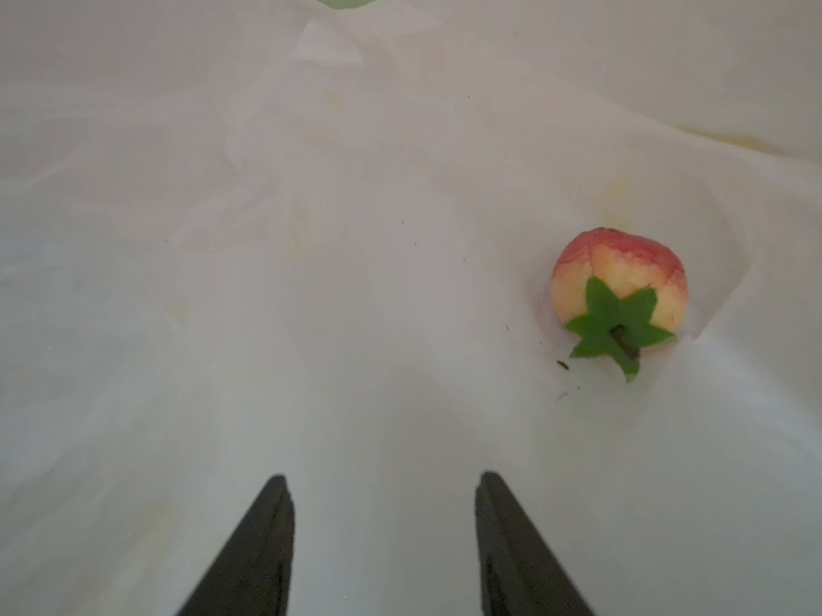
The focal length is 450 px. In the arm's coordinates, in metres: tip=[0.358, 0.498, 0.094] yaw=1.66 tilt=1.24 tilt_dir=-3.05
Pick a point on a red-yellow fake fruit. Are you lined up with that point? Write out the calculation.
Red-yellow fake fruit: pixel (620, 287)
Spot straight below the gripper: (381, 581)
Error right in the image ≈ 0.105 m
Error up in the image ≈ 0.092 m
Image right, in the arm's axes = (cos(yaw), sin(yaw)) = (cos(1.66), sin(1.66)) = (-0.089, 0.996)
Image up, in the arm's axes = (-sin(yaw), cos(yaw)) = (-0.996, -0.089)
Move = error right · image right + error up · image up = 0.105 · (-0.089, 0.996) + 0.092 · (-0.996, -0.089) = (-0.101, 0.096) m
Goal = tip + move = (0.358, 0.498) + (-0.101, 0.096) = (0.257, 0.594) m
Distance to move = √((-0.101)² + 0.096²) = 0.139 m
Lined up (within 0.02 m)? 0.139 ≥ 0.02, so no
